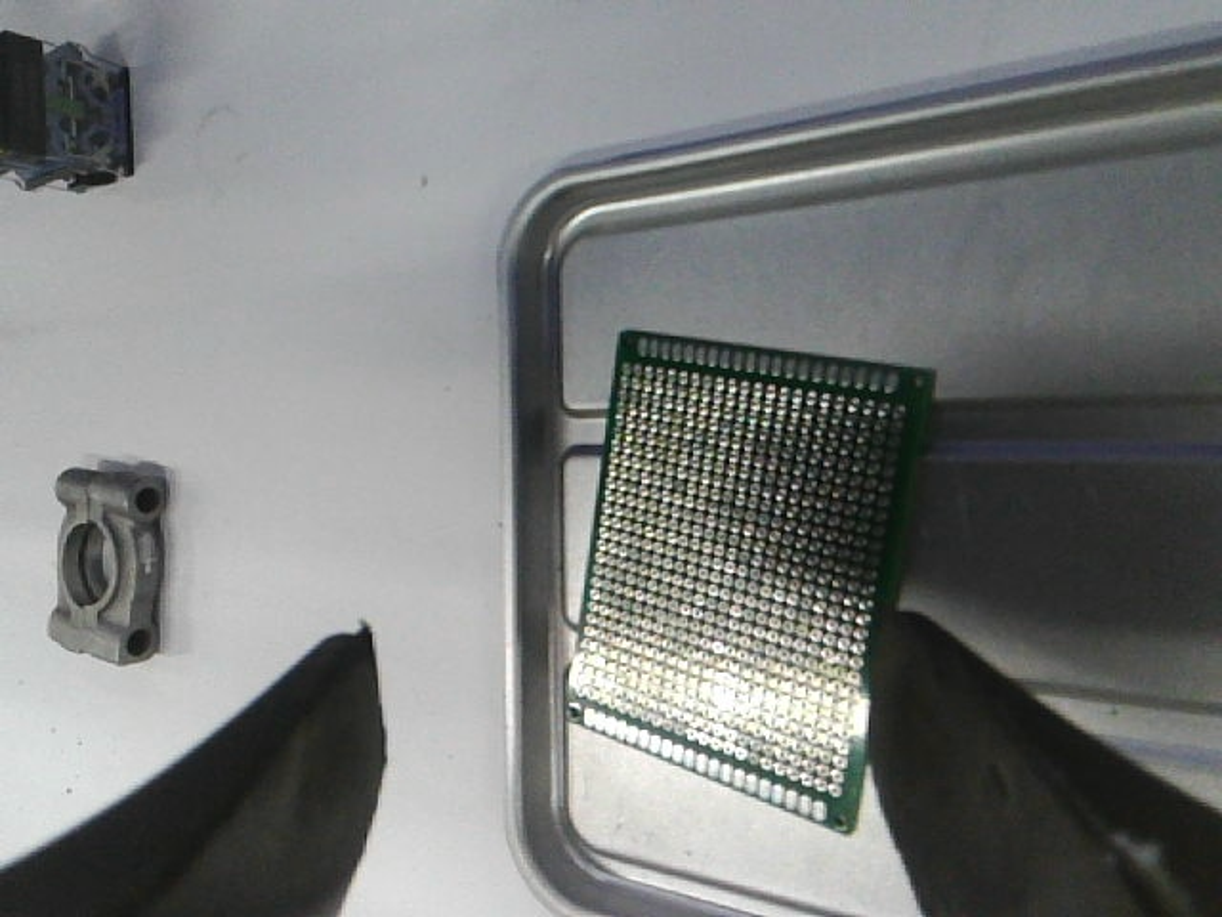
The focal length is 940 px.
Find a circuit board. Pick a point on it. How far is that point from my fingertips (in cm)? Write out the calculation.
Where the fingertips would meet: pixel (629, 695), depth ≈ 11.7 cm
Circuit board: pixel (757, 482), depth ≈ 17.0 cm
Forward = object depth - fingertip depth = 17.0 - 11.7 = 5.3 cm
Right of the fingertips ≈ 2.4 cm
Down from the fingertips ≈ -2.4 cm
Distance = √(forward² + right² + down²) = √(5.3² + 2.4² + (-2.4)²) = 6.3 cm
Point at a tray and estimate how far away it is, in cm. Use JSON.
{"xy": [1012, 234], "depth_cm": 14.8}
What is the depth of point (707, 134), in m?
0.177
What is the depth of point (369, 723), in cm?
11.1
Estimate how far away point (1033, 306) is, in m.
0.146
